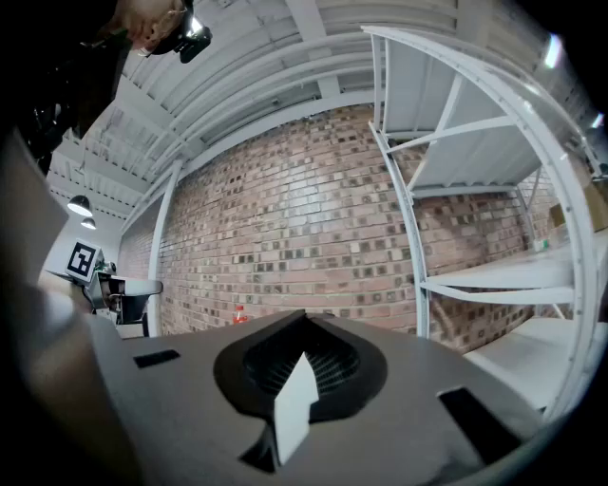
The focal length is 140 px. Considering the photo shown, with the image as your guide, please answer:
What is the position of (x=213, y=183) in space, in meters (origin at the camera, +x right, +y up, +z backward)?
(-0.840, 0.514, -1.153)

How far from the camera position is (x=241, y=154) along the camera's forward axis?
111.3 centimetres

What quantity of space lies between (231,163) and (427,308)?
1661 millimetres

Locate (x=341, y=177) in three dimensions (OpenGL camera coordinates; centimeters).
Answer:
(21.1, 34.9, -75.6)

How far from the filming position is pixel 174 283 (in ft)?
3.51

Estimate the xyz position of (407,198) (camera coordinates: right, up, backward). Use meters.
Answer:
(0.474, 0.185, -0.565)

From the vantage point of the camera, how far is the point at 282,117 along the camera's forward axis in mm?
1066

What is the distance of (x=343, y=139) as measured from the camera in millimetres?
814

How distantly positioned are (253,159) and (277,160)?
0.25m

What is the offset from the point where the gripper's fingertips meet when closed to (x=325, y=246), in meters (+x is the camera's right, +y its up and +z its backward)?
(0.112, 0.017, -0.592)

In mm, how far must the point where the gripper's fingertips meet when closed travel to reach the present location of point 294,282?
624

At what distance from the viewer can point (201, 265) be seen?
0.96 meters

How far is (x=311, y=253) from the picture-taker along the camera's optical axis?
713 millimetres

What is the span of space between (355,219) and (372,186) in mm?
211

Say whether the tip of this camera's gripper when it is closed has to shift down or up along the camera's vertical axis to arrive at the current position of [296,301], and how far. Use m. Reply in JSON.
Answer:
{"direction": "down", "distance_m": 0.258}

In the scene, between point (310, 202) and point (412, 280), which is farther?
point (310, 202)

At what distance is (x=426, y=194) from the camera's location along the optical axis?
544 mm

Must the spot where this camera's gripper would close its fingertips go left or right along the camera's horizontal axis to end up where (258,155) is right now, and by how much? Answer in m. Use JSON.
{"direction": "left", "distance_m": 0.354}

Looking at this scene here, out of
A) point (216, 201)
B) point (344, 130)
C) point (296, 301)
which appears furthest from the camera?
point (216, 201)

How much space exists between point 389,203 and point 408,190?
0.11 meters

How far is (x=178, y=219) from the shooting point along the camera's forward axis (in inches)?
50.23

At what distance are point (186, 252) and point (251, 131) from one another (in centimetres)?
129.5

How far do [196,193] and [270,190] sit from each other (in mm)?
966

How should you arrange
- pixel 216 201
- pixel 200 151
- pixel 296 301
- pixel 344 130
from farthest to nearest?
pixel 200 151 > pixel 216 201 > pixel 344 130 > pixel 296 301

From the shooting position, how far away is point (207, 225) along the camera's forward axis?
103.5 cm

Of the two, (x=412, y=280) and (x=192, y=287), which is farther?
(x=192, y=287)

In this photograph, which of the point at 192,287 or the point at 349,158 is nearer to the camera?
the point at 349,158
